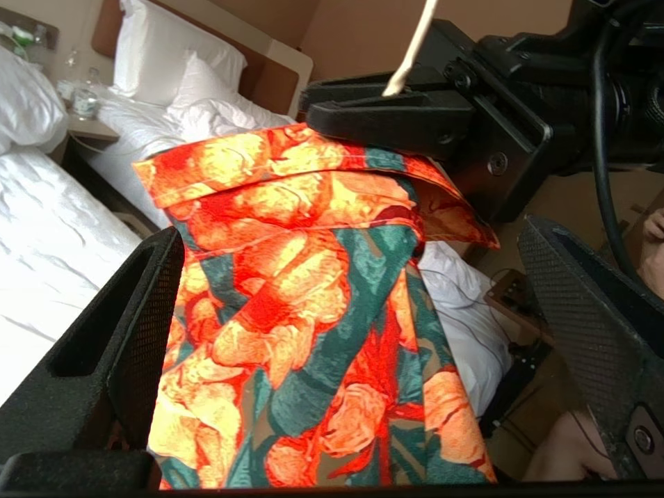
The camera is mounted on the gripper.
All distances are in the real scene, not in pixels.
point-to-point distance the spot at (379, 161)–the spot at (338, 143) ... 0.7in
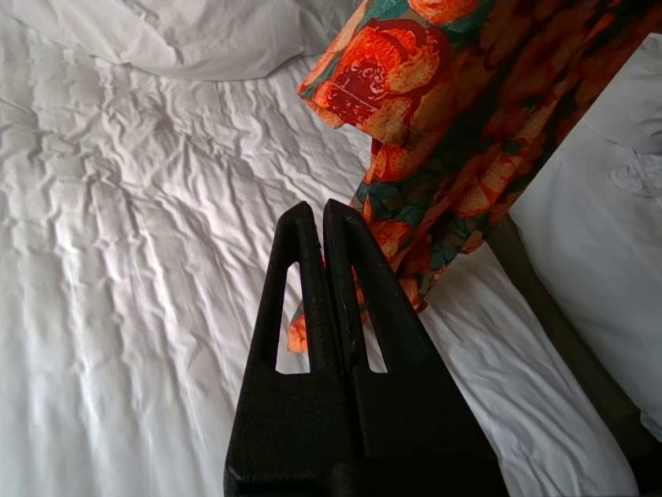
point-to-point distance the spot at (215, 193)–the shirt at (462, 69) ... 26.0in
